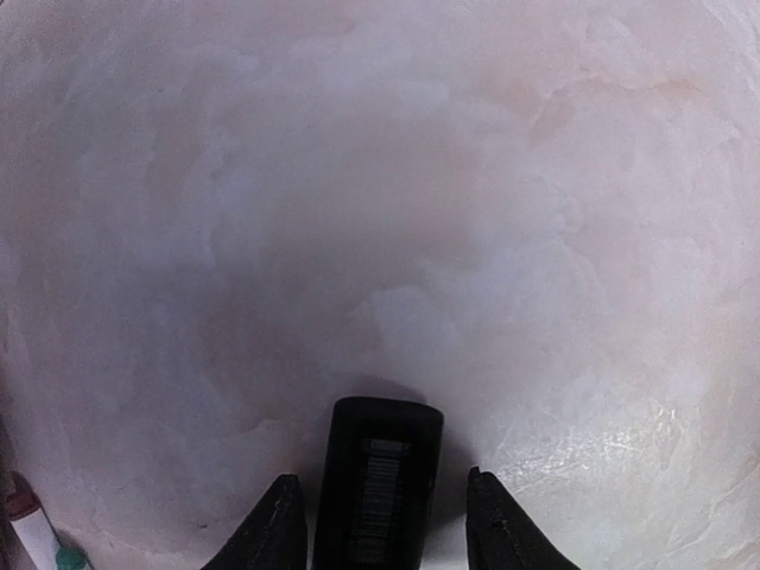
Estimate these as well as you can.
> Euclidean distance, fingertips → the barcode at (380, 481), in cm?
1.1cm.
